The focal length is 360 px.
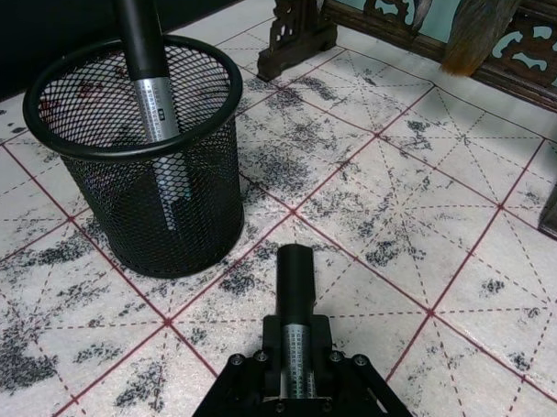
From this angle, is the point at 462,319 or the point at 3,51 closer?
the point at 462,319

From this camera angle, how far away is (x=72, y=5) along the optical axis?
373mm

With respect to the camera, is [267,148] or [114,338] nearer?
[114,338]

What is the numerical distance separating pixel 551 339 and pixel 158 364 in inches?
7.87

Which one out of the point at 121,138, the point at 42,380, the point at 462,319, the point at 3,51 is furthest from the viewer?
the point at 3,51

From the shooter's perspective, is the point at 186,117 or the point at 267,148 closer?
the point at 186,117

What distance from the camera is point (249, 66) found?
0.34 meters

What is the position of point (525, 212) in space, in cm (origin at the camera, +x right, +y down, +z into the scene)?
(16.3, 0.2, 23.7)

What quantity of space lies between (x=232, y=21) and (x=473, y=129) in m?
0.27

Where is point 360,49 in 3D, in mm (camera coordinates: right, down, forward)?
(82, -159, 362)

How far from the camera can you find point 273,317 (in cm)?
15.7

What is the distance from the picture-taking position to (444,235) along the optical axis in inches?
8.82

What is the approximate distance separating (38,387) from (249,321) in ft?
0.33

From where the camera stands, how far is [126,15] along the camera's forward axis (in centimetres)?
16.0

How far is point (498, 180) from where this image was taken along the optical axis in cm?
25.5

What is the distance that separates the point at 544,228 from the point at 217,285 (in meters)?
0.21

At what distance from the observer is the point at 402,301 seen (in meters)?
0.20

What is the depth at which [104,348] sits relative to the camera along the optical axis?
0.578 feet

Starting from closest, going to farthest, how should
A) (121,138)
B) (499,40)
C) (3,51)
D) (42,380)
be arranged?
(42,380) < (121,138) < (499,40) < (3,51)

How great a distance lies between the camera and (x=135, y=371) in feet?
0.56

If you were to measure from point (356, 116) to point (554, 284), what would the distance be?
176mm

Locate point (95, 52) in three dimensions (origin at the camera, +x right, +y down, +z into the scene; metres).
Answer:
(-0.090, -0.077, 0.178)

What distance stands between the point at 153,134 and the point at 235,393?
0.12 meters
